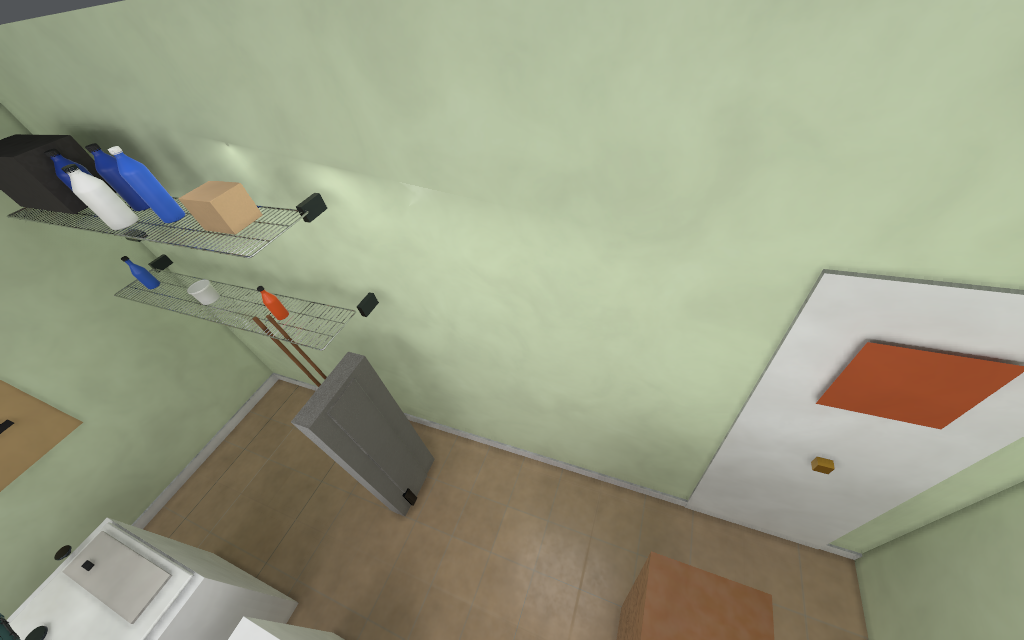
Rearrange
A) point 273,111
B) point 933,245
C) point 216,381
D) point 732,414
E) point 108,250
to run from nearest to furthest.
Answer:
point 933,245 → point 273,111 → point 732,414 → point 108,250 → point 216,381

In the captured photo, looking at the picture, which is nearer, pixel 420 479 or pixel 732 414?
pixel 732 414

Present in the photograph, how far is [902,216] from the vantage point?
36.51 inches

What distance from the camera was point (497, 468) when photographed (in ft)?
9.53

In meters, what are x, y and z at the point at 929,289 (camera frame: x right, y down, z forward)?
(1.114, -0.081, 1.007)

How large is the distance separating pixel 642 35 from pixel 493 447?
2.77m

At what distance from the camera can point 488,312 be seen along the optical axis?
1.81m

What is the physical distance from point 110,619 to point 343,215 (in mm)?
2183

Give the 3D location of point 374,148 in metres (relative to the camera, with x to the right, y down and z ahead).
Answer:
(-0.493, -0.615, 1.352)

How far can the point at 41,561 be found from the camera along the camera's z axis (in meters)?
2.47

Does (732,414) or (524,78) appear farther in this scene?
(732,414)

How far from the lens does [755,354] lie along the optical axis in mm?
1405

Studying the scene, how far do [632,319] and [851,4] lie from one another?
1000mm

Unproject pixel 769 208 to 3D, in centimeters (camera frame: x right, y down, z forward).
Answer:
(69.8, -30.2, 102.3)

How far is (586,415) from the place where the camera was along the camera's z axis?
217.5 centimetres

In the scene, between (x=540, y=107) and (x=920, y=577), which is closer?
(x=540, y=107)

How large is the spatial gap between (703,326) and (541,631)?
2.04 meters

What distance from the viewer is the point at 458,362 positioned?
89.28 inches

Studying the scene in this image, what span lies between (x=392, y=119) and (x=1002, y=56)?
141.7cm

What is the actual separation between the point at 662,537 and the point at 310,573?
2.38 m

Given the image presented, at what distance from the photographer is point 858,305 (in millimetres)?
1108

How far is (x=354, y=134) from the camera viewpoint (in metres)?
1.34

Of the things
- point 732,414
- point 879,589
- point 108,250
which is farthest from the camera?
point 108,250
